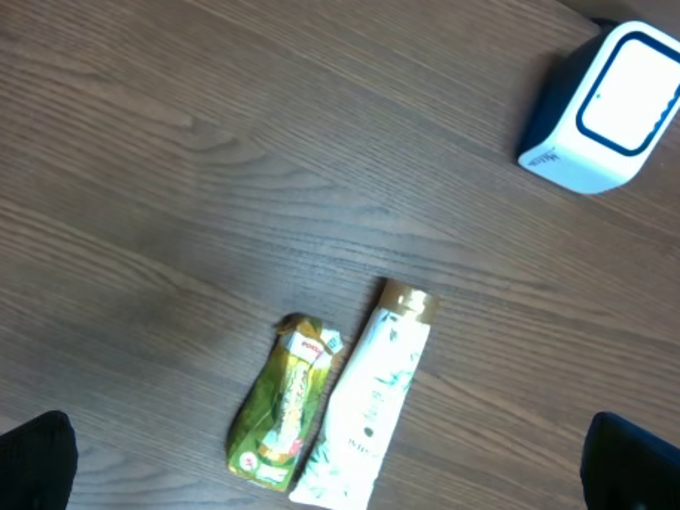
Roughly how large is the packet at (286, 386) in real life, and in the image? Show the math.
Real span ≈ 13.6 cm
Edge pixels: (251, 479), (313, 318)
Span in pixels = sqrt((313 - 251)^2 + (479 - 318)^2) = 173 px
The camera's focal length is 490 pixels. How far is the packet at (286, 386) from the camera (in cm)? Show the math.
Depth = focal length * real span / span in pixels = 490 * 13.6 / 173 = 38.5 cm
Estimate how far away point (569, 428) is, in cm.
48.0
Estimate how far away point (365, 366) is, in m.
0.406
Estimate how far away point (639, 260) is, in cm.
48.8
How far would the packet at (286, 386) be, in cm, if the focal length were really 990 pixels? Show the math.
Depth = focal length * real span / span in pixels = 990 * 13.6 / 173 = 77.8 cm
